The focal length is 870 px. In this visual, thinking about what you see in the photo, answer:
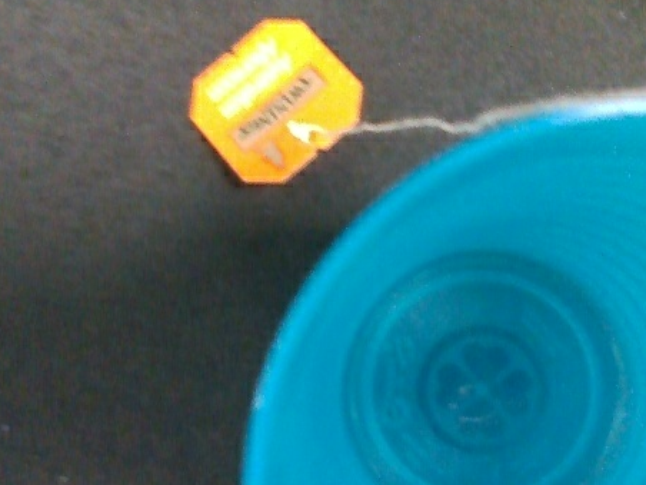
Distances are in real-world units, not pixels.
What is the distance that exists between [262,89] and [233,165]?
16 millimetres

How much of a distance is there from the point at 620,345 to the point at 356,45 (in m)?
0.076

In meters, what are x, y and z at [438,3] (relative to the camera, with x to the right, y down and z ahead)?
(0.022, -0.046, 0.172)

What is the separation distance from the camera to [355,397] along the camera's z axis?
0.545 ft

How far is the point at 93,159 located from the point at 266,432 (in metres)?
0.100

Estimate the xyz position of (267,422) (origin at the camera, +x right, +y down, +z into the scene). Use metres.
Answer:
(-0.005, 0.018, 0.084)

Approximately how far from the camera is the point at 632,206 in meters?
0.122

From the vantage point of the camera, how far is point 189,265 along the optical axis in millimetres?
169

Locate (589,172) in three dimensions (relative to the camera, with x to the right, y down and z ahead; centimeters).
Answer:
(3.4, -0.9, 11.1)

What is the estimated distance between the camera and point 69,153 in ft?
0.558

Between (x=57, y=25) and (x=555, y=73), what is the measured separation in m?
0.097

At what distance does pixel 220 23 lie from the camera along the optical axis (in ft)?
0.563

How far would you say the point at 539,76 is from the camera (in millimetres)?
172

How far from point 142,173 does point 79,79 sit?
0.072ft

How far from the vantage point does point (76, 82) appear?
17.1 cm

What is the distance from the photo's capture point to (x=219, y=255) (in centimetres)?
16.9

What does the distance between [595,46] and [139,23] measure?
88 mm

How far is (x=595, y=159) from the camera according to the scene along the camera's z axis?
10.5 cm
